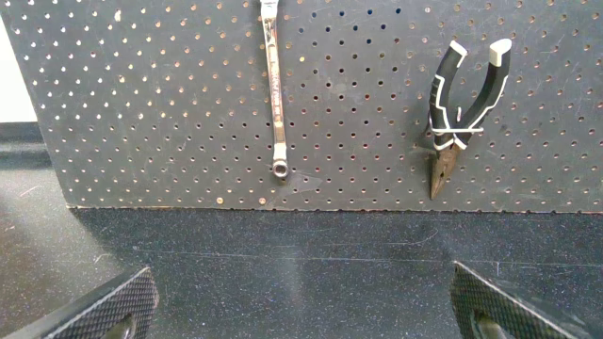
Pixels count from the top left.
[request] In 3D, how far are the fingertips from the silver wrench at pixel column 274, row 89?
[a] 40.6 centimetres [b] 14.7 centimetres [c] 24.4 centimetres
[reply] c
